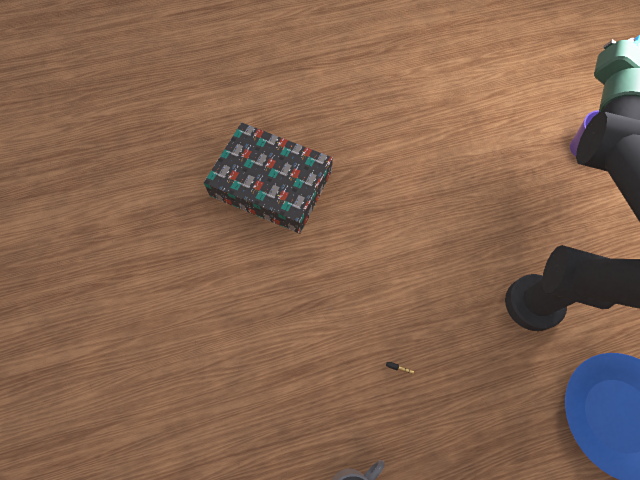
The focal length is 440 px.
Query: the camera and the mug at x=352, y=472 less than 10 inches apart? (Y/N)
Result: N
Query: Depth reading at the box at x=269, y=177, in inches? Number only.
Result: 35.2
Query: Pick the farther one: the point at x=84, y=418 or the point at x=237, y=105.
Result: point at x=237, y=105
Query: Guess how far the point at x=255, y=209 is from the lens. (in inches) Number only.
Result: 35.2
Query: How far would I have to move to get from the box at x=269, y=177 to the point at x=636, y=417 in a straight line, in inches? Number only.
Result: 31.3
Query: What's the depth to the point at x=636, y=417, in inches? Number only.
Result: 30.7
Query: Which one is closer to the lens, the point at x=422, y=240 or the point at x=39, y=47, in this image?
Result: point at x=422, y=240
